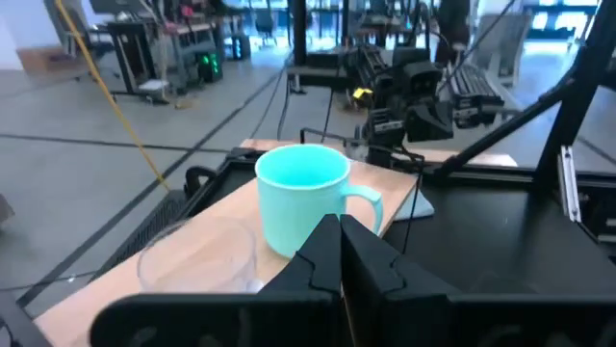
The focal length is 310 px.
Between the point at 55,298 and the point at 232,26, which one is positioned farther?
the point at 232,26

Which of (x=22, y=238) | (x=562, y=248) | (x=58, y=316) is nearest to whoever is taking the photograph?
(x=58, y=316)

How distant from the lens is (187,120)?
3.47m

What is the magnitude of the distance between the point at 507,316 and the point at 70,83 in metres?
6.37

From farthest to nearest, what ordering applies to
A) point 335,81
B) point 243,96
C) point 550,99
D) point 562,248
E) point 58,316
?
point 243,96, point 335,81, point 550,99, point 562,248, point 58,316

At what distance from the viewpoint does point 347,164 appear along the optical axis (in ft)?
0.93

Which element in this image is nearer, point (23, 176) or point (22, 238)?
point (22, 238)

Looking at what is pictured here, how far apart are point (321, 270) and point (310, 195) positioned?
0.19m

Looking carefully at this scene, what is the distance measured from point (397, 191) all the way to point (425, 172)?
34.6cm

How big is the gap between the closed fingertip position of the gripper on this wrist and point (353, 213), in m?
0.27

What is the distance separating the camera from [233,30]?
17.029 feet

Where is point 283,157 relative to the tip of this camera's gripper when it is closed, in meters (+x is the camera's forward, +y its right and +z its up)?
(0.203, -0.037, 0.039)

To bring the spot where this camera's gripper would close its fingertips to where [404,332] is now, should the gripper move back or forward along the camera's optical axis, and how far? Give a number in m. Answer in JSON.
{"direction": "back", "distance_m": 0.059}

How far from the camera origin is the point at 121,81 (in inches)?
178.15

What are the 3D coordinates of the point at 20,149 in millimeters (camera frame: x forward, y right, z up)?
(2859, -2687, 255)

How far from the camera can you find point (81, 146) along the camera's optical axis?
9.618ft

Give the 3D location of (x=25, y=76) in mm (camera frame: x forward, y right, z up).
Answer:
(5187, -4791, 1691)

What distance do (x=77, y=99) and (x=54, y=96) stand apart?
1.311 feet

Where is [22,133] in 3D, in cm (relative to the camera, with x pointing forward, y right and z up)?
(316.2, -295.2, 44.9)

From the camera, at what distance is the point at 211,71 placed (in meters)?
4.79

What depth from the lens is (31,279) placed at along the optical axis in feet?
5.10

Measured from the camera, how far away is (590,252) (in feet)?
1.66

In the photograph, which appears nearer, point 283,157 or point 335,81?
point 283,157

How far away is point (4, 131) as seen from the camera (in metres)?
3.22

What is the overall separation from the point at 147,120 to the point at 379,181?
12.140 ft

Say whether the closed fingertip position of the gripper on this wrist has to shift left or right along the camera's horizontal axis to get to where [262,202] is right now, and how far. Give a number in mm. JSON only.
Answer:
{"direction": "left", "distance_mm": 54}

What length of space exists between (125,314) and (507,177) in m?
0.81
